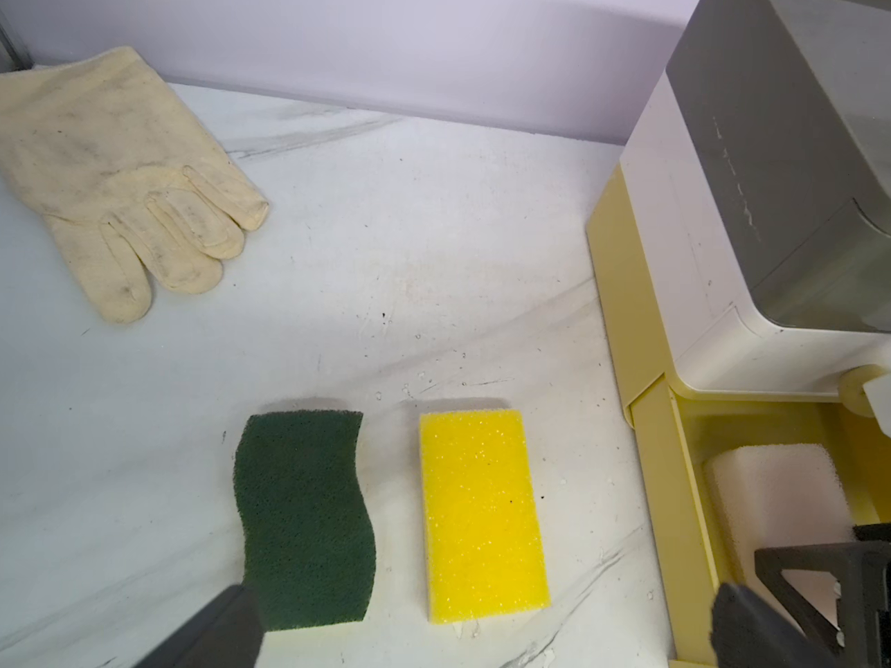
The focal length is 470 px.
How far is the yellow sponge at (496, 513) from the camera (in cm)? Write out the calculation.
Real span ≈ 7.0 cm
Endpoints: (423, 519), (537, 511)
Span in the image = √((537 - 423)² + (519 - 511)²) = 114 px
Distance from the camera = focal length × real span / span in the image = 470 × 7.0 / 114 = 28.9 cm
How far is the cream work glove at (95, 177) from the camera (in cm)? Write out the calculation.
Real span ≈ 13.7 cm
Endpoints: (40, 217), (190, 111)
Span in the image = √((190 - 40)² + (217 - 111)²) = 184 px
Distance from the camera = focal length × real span / span in the image = 470 × 13.7 / 184 = 35.0 cm
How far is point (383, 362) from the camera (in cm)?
33.8
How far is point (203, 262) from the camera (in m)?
0.34
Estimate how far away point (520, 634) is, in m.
0.28
